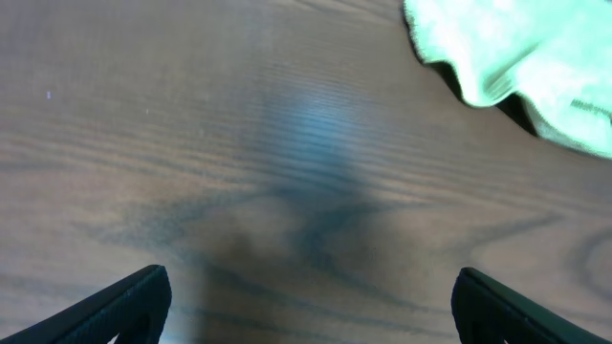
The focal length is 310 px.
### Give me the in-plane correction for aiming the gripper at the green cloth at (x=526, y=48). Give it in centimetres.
That's 22.4 centimetres right and 4.8 centimetres up.

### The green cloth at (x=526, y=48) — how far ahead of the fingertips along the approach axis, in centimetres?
Estimated 26.9 centimetres.

